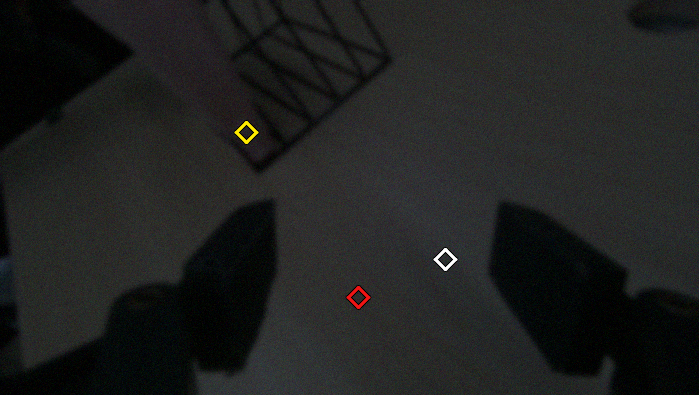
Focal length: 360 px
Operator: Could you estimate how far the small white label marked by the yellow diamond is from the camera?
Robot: 11.0 inches.
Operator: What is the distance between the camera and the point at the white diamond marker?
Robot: 8.3 inches.
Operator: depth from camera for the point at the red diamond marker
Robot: 8.5 inches.
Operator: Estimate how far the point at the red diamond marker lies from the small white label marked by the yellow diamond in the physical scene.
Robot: 6.0 inches.
